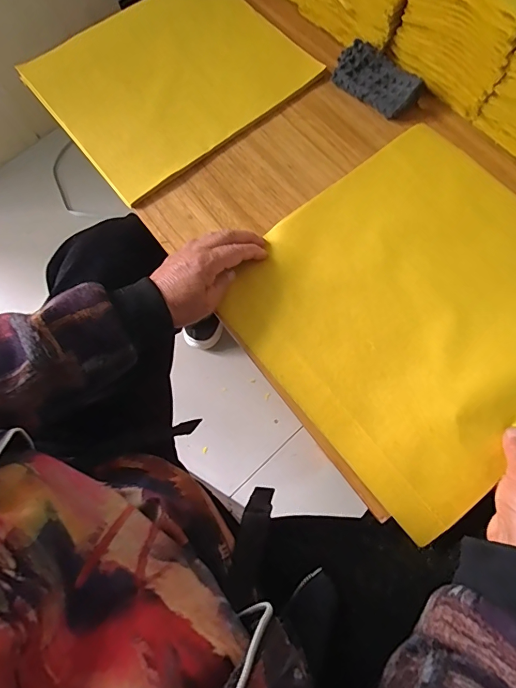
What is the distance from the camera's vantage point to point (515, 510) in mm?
316

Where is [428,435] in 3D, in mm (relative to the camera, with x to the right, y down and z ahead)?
(153, 80, 373)

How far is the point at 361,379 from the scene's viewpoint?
0.40m

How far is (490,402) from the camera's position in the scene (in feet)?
1.23

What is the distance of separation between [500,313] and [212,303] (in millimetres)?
279

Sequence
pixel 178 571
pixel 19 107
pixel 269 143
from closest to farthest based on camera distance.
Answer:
1. pixel 178 571
2. pixel 269 143
3. pixel 19 107

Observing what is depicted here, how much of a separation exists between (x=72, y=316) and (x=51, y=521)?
0.16m

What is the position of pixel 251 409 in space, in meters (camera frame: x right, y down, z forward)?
(-0.013, 0.131, 0.861)

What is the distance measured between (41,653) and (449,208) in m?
0.47

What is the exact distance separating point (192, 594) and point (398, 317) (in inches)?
11.50

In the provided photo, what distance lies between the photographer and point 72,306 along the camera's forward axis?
33.9 centimetres

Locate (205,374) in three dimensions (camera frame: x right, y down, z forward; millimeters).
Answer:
(-110, 61, 871)

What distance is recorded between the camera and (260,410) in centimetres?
85.7

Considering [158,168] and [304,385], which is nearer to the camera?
[304,385]

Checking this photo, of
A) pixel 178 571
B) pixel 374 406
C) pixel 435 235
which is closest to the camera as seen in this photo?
pixel 178 571

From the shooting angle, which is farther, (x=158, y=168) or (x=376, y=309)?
(x=158, y=168)

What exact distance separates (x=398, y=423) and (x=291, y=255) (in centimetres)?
19.7

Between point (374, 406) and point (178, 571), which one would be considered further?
point (374, 406)

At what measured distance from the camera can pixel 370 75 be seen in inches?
18.55

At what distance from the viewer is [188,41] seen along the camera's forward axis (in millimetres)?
520

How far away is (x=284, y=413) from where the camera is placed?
0.85 metres

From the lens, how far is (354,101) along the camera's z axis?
48.5 cm

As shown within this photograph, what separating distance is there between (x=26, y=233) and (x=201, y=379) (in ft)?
1.93
